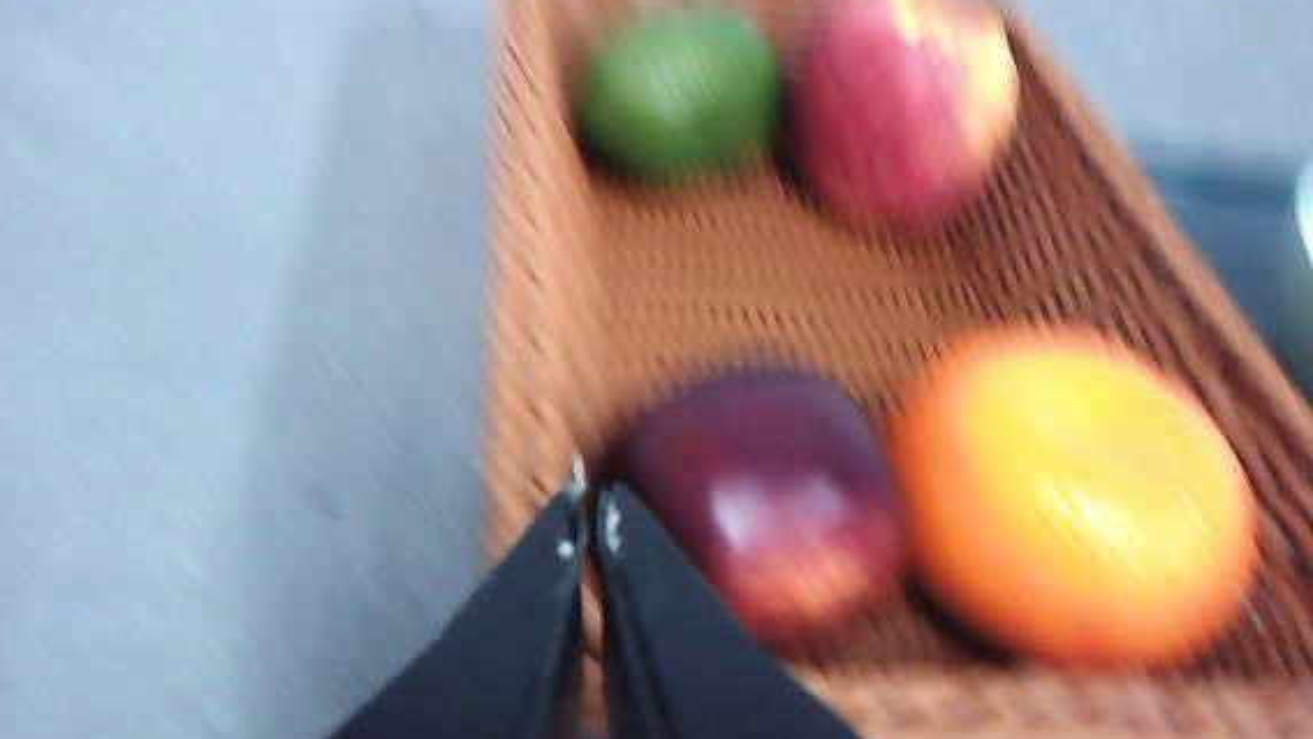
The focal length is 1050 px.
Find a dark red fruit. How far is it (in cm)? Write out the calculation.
Pixel: (769, 499)
Edge pixels: (687, 387), (878, 598)
Size in the image = √((878 − 687)² + (598 − 387)²) = 285 px
Actual size ≈ 5.6 cm
Depth = focal length × actual size / size in the image = 1050 × 5.6 / 285 = 20.6 cm
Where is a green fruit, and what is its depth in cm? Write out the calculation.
Pixel: (681, 91)
Edge pixels: (573, 116), (782, 67)
Size in the image = √((782 − 573)² + (116 − 67)²) = 215 px
Actual size ≈ 7.3 cm
Depth = focal length × actual size / size in the image = 1050 × 7.3 / 215 = 35.7 cm
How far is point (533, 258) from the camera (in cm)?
24.8
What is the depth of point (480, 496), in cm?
27.4
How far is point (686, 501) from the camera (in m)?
0.205
